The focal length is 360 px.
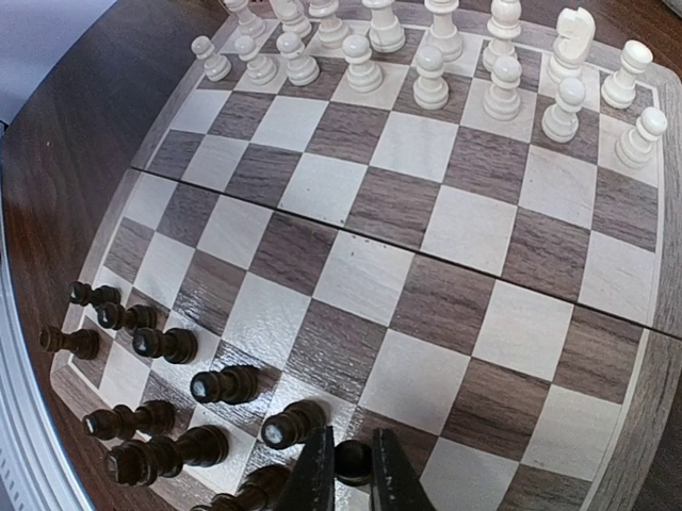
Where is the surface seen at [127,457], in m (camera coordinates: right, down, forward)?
(-0.064, 0.059, 0.080)

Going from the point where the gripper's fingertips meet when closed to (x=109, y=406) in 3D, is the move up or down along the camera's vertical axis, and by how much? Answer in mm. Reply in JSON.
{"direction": "down", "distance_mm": 23}

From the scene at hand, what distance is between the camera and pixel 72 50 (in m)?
0.35

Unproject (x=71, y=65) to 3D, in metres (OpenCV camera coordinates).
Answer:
(-0.356, -0.243, 0.331)

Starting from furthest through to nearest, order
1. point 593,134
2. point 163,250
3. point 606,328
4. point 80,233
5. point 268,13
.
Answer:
point 80,233
point 268,13
point 163,250
point 593,134
point 606,328

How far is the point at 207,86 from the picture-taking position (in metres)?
0.19

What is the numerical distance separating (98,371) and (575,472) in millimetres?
217

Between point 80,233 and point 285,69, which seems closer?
point 285,69

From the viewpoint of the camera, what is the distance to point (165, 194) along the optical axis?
169 millimetres

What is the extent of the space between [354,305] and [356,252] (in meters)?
0.02

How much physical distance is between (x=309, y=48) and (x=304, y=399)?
0.17 metres

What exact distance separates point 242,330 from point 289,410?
3.9cm

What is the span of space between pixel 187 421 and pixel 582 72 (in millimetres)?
240

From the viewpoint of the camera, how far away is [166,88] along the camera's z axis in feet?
0.78

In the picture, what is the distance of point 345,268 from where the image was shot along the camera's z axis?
13.4cm

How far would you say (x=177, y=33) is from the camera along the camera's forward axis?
267 millimetres

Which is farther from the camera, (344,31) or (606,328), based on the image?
(344,31)

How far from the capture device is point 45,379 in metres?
0.19

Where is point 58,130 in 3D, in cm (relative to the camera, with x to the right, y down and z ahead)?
(-30.4, -12.9, 28.2)

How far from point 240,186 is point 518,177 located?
0.12 meters

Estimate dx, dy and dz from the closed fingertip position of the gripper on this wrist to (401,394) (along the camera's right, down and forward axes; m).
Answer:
(0.017, -0.006, 0.024)

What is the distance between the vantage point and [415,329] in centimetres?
12.1

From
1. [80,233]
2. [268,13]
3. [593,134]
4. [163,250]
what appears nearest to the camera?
[593,134]

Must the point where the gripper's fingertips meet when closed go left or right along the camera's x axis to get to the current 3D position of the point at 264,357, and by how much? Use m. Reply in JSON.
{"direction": "left", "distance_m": 0.033}

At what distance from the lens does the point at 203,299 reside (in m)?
0.14

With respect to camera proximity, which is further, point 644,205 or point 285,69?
point 285,69

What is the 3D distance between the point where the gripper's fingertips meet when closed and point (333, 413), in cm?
2.8
